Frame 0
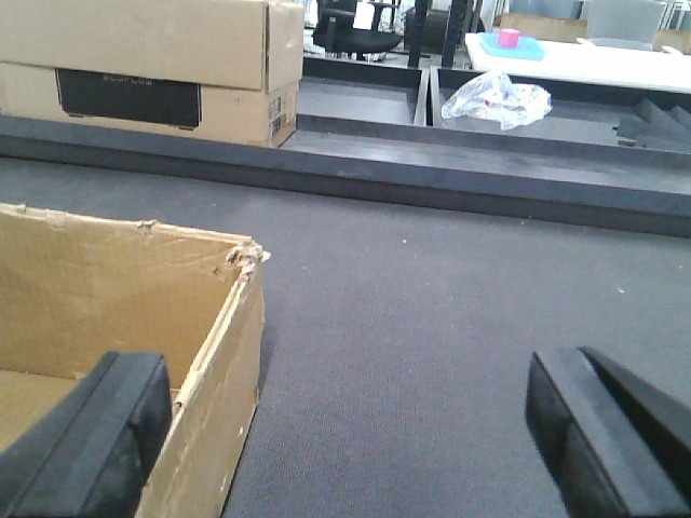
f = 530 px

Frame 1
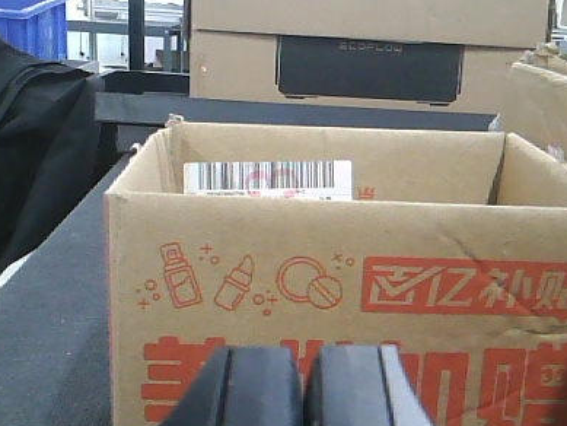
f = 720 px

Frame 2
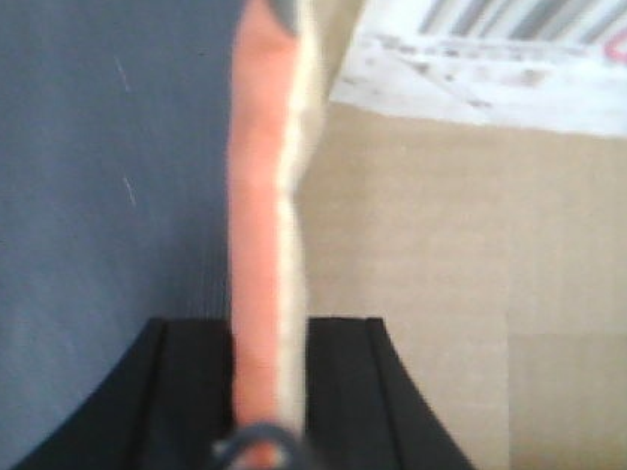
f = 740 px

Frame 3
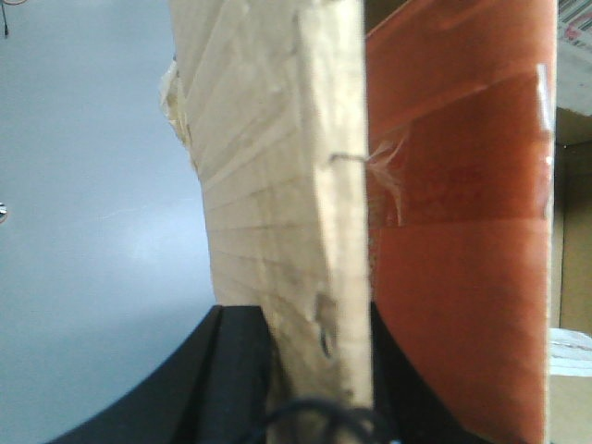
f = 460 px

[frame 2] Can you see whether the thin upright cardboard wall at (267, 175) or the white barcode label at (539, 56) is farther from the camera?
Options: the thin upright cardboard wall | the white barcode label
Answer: the white barcode label
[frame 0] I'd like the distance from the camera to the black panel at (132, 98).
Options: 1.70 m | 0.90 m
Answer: 0.90 m
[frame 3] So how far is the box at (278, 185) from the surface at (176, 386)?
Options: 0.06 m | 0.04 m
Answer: 0.04 m
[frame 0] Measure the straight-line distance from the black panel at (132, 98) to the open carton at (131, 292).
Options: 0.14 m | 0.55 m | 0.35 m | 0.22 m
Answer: 0.55 m
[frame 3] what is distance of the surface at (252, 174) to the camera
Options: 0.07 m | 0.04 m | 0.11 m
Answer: 0.11 m
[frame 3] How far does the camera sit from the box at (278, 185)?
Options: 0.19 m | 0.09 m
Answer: 0.09 m
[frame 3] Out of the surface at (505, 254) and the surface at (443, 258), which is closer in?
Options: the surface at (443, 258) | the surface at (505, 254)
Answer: the surface at (505, 254)
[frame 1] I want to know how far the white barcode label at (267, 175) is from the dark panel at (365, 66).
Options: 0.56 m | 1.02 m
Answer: 0.56 m
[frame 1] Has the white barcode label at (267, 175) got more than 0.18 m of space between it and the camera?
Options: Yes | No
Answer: Yes
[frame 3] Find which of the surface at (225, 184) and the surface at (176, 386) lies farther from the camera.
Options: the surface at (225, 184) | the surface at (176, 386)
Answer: the surface at (225, 184)
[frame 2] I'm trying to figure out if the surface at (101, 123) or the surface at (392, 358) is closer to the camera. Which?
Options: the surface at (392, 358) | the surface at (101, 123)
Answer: the surface at (392, 358)
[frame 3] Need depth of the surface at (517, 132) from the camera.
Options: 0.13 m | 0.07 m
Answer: 0.13 m
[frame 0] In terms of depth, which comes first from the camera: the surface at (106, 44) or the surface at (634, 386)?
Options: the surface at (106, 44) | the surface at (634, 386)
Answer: the surface at (634, 386)
